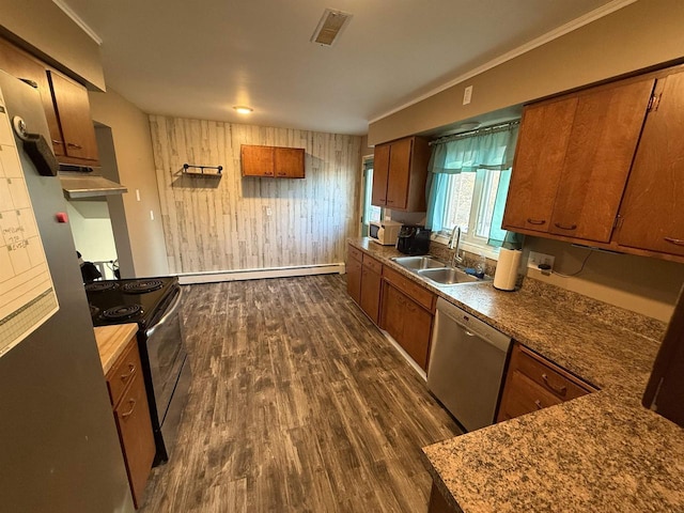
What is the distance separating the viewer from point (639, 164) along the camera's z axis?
4.06 feet

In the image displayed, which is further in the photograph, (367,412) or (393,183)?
(393,183)

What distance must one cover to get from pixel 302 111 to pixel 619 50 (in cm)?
290

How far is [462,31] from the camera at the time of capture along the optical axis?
1.57 m

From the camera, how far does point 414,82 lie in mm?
2352

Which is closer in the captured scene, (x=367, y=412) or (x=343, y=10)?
(x=343, y=10)

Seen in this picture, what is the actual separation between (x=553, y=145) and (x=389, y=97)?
1.70 metres

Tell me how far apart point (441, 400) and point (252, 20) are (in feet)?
9.27

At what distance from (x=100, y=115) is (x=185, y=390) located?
257cm

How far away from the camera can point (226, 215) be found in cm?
443

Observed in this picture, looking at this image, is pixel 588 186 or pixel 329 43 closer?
pixel 588 186

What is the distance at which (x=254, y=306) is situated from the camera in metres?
3.77

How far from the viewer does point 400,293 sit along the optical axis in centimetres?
264

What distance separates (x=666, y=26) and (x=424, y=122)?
1597 millimetres

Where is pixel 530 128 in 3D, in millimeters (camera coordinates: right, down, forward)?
(1185, -802, 1685)

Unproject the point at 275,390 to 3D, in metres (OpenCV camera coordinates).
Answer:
(-0.56, 1.12, 2.23)

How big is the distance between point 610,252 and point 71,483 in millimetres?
2536

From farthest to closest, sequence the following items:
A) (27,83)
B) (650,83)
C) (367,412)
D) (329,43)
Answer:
(367,412) → (329,43) → (650,83) → (27,83)

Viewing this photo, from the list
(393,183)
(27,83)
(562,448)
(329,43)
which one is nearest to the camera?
(27,83)

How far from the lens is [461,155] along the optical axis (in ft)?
8.29

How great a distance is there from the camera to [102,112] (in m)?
2.49

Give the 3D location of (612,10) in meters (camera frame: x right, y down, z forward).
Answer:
(1.28, -1.17, 1.27)

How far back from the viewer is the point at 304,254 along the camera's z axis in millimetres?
5020
